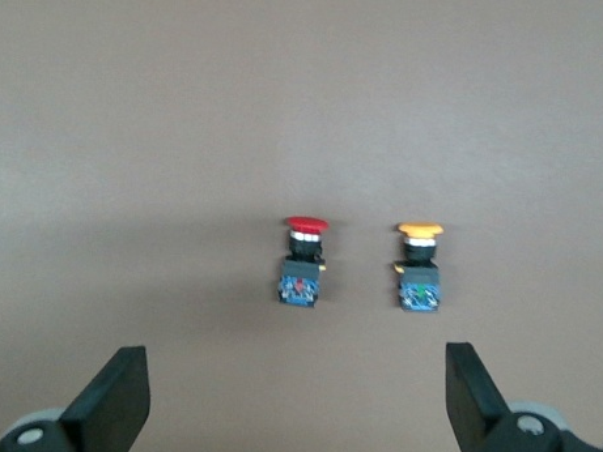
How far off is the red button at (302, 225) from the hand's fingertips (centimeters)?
28.8 cm.
